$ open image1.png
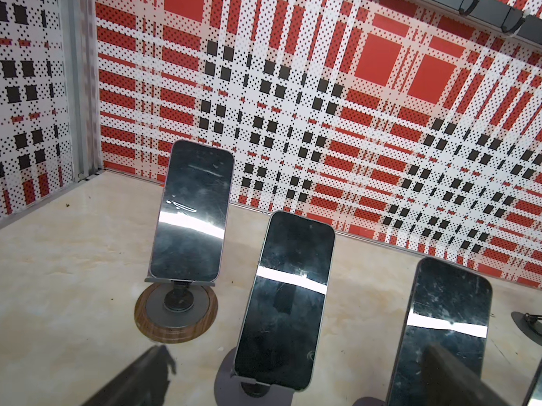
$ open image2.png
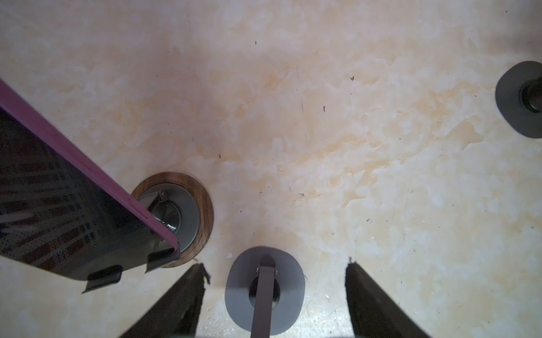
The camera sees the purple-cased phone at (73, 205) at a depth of 9.1 centimetres.
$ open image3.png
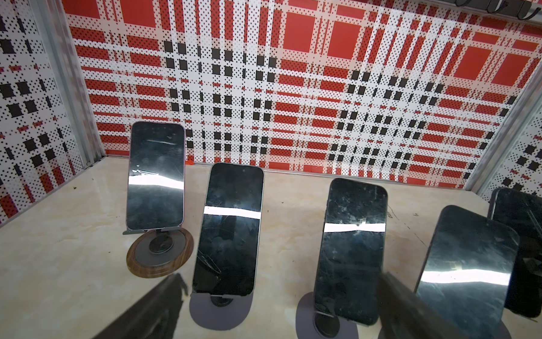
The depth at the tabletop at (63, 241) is 33.7 centimetres.
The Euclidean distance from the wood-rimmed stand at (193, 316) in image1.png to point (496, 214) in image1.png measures 71.6 centimetres.
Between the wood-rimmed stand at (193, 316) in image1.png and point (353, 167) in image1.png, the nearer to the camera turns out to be the wood-rimmed stand at (193, 316) in image1.png.
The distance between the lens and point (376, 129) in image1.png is 55.9 centimetres.
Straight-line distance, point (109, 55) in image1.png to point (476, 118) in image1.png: 73.9 centimetres.
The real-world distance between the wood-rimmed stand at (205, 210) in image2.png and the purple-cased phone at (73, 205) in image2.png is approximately 11.7 centimetres.
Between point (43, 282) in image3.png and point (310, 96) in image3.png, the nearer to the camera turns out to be point (43, 282) in image3.png.
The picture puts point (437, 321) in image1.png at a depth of 23.4 centimetres.
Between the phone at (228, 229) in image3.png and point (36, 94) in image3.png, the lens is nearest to the phone at (228, 229) in image3.png.
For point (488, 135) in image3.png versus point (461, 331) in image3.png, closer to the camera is point (461, 331) in image3.png.
